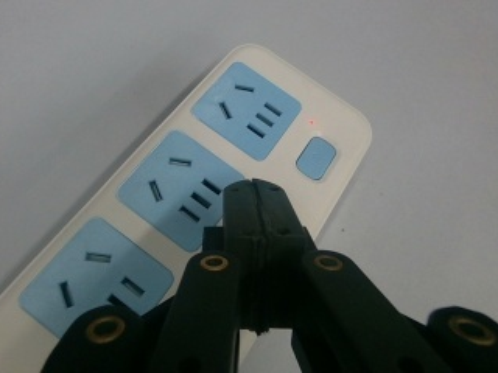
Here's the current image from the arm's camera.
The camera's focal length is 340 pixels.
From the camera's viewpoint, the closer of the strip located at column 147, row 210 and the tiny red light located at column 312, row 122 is the strip.
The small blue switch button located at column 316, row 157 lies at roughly five inches from the camera.
